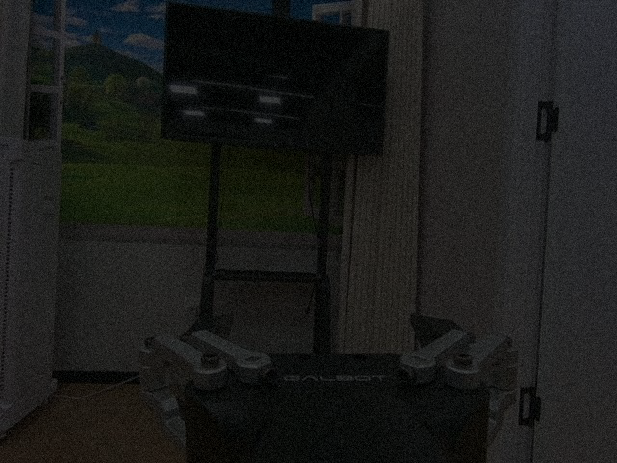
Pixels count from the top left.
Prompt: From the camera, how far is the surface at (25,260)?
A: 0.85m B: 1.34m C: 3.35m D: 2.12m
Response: B: 1.34m

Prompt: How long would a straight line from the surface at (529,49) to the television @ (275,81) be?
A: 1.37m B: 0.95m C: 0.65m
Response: B: 0.95m

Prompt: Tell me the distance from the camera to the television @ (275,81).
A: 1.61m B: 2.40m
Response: A: 1.61m

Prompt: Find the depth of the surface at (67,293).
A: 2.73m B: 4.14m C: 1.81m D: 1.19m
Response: C: 1.81m

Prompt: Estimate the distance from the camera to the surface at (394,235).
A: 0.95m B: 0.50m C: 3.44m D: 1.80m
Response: D: 1.80m

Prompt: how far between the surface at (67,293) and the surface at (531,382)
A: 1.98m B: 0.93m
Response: A: 1.98m

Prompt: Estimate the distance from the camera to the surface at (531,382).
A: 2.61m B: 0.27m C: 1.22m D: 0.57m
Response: C: 1.22m

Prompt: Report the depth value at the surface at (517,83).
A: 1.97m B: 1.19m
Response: B: 1.19m

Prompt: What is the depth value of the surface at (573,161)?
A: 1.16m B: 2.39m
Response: A: 1.16m

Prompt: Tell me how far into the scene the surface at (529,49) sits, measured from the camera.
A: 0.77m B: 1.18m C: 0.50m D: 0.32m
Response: B: 1.18m

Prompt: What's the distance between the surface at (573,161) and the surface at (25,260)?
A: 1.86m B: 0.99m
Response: A: 1.86m

